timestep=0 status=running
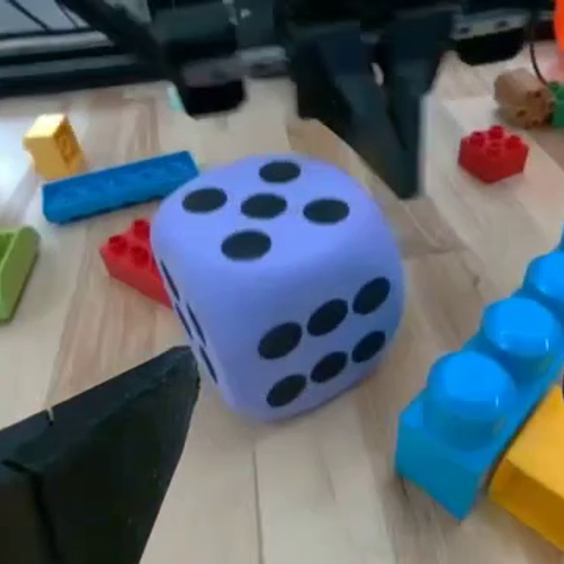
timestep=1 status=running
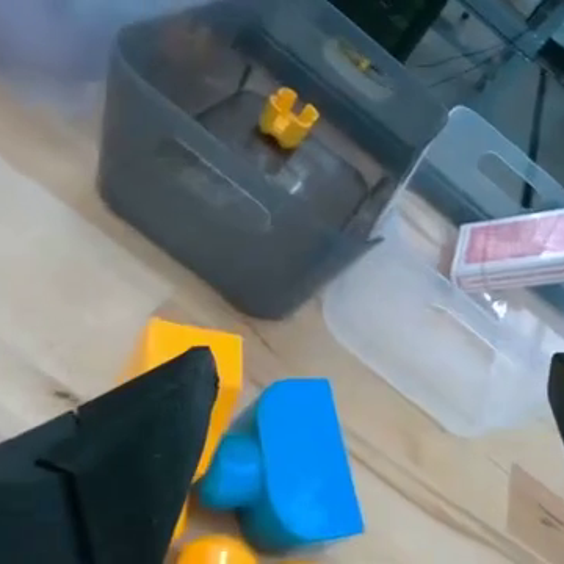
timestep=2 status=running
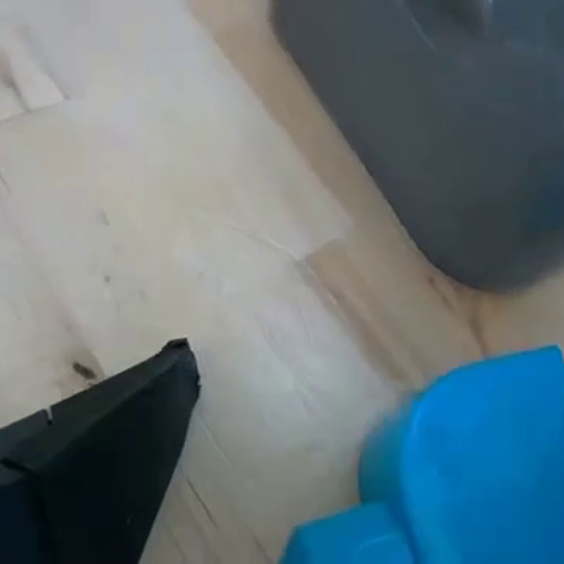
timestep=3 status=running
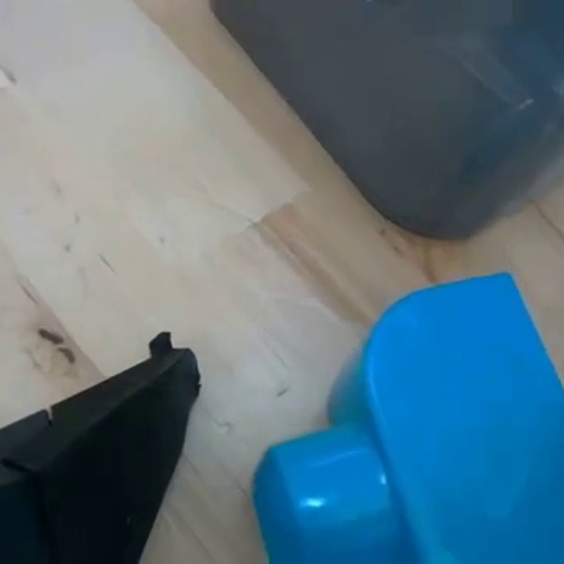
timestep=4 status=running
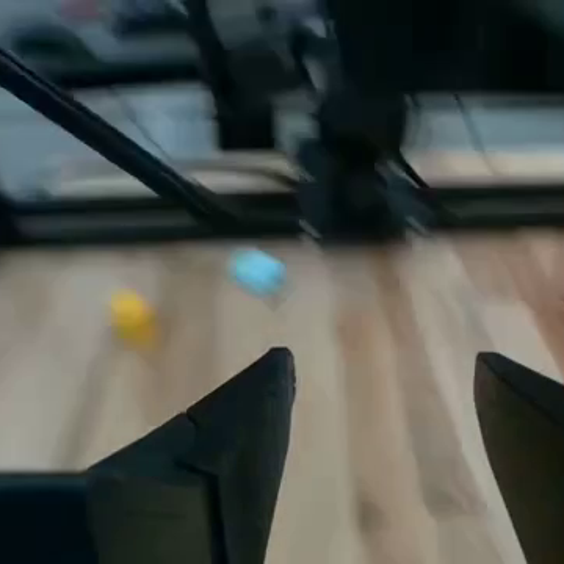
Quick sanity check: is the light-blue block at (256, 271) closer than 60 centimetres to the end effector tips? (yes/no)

Yes.

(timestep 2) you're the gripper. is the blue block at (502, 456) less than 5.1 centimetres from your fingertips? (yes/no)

Yes.

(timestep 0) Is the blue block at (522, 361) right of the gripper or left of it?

Right.

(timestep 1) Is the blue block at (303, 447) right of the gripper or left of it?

Left.

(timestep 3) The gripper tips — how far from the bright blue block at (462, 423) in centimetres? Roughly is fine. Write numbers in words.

Three centimetres.

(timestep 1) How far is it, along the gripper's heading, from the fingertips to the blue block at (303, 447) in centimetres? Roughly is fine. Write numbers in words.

Seven centimetres.

